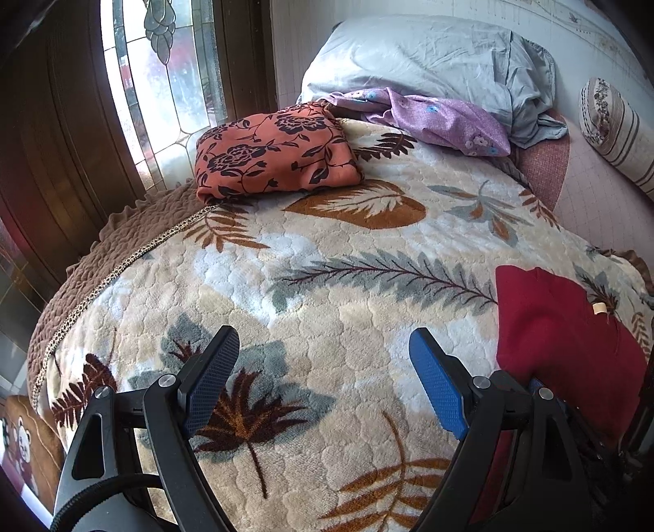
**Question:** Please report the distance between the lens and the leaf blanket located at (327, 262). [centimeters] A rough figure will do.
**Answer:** 25 centimeters

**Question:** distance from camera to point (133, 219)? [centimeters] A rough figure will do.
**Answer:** 30 centimeters

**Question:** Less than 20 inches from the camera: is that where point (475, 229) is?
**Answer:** yes

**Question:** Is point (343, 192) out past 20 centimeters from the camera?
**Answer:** yes

